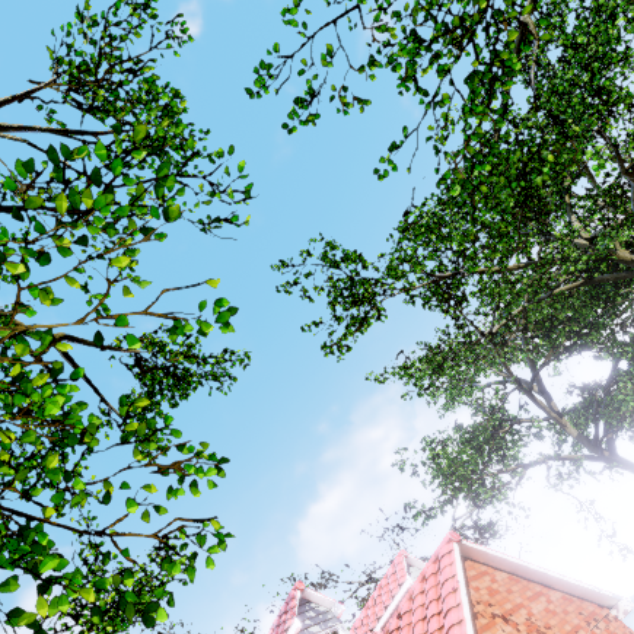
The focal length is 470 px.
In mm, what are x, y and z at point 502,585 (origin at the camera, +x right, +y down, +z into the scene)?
(3676, 5447, 9259)

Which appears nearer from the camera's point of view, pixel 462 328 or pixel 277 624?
pixel 277 624

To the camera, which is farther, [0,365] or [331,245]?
[331,245]

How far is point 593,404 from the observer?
24.6 metres

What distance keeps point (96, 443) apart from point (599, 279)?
74.7 feet

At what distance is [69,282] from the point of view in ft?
11.5

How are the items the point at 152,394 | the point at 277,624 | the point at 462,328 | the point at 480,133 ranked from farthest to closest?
the point at 462,328 > the point at 277,624 > the point at 152,394 > the point at 480,133

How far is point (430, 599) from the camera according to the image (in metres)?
8.54

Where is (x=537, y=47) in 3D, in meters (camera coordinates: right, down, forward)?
(4.68, -5.76, 11.62)

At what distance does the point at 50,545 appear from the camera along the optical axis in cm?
320

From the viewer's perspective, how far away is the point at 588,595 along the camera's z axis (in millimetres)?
10120

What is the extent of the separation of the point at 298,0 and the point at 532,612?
35.1ft

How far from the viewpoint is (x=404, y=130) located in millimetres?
6514

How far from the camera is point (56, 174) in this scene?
3.50m

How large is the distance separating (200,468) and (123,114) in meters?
8.25

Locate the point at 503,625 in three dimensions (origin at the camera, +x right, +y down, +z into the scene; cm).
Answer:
(326, 550, 804)

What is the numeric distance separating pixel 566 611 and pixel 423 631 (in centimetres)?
324

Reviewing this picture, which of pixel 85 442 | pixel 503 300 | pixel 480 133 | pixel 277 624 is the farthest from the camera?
pixel 503 300

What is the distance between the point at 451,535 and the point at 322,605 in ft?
24.1

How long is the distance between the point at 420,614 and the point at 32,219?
9716mm

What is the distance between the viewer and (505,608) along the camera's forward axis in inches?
337

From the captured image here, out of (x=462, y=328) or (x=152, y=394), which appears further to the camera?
(x=462, y=328)

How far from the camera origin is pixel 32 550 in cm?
285
